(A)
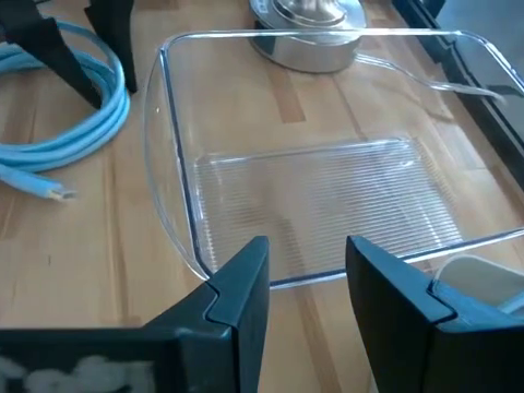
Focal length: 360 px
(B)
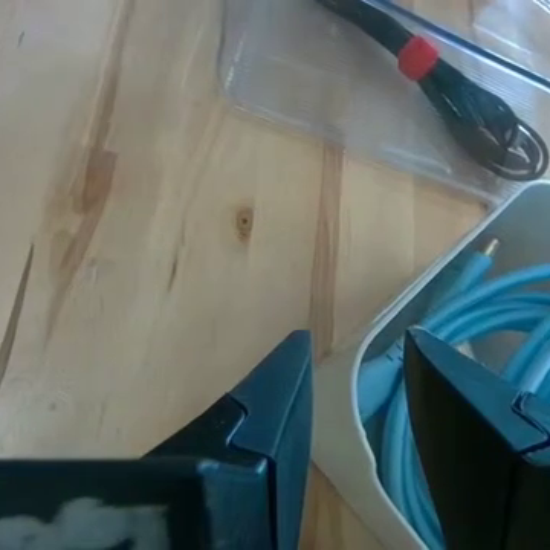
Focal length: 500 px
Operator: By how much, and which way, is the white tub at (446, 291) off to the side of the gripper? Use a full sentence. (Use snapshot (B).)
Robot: Laterally, the white tub at (446, 291) lies away from the gripper tips by 4.2 cm to the right.
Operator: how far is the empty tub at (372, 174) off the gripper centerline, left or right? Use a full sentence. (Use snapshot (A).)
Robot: The off-center distance of the empty tub at (372, 174) from the gripper centerline is 6.6 cm to the right.
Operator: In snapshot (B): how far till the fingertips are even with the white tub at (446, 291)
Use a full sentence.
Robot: The forward offset of the white tub at (446, 291) from the gripper's fingertips along the approach axis is 10.0 cm.
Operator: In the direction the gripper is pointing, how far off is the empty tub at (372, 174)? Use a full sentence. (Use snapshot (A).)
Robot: In the gripper's forward direction, the gap from the tips to the empty tub at (372, 174) measures 19.6 cm.
